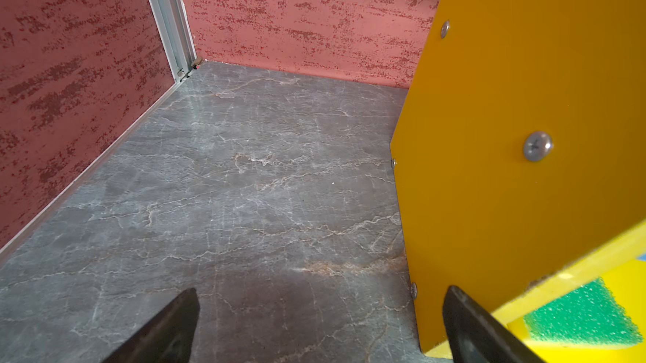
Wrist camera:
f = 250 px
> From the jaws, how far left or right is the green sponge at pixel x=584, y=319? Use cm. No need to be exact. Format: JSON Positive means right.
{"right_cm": 17}
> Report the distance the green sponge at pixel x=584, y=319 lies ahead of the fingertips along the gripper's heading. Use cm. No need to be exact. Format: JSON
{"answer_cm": 4}
